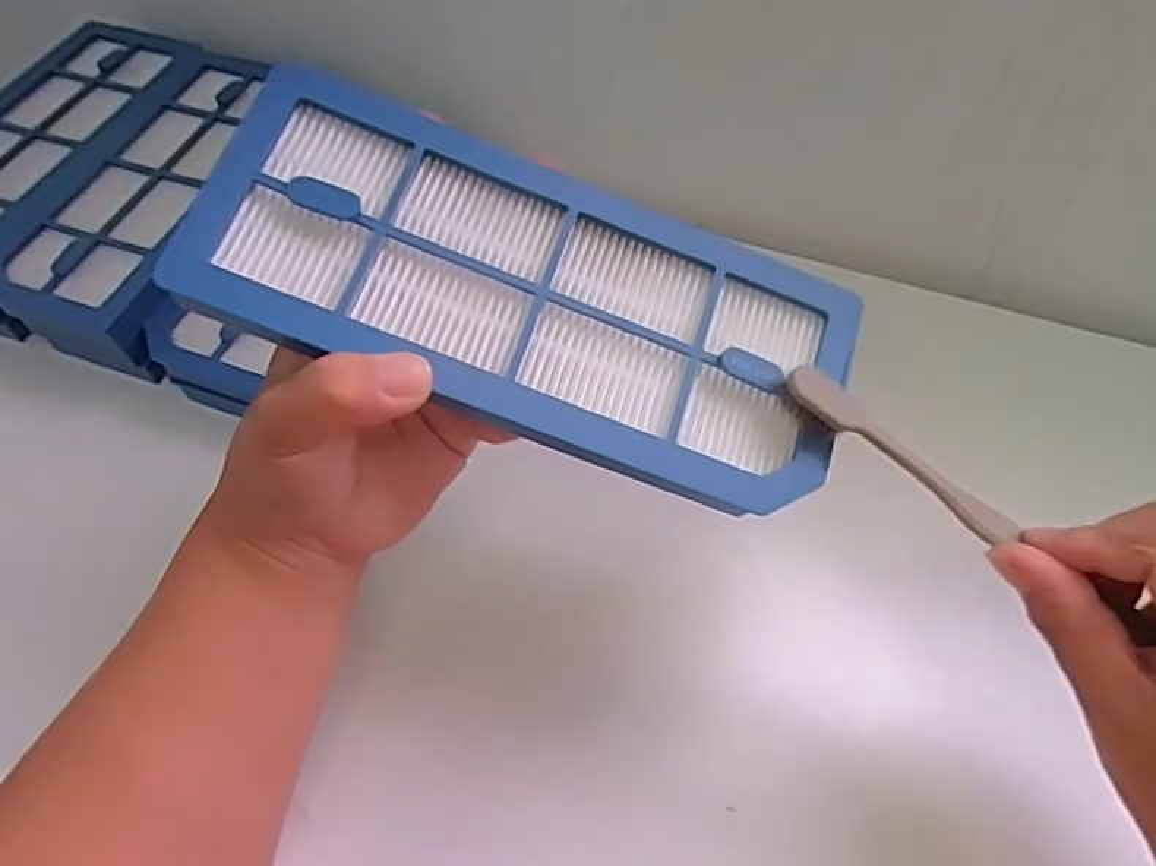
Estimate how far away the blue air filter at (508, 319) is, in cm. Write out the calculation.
Opposite edges: (198, 190), (832, 443)
Actual span ≈ 21.5 cm
Span in pixels = √((832 − 198)² + (443 − 190)²) = 683 px
Focal length ≈ 820 px
Depth = focal length × actual span / span in pixels = 820 × 21.5 / 683 = 25.8 cm
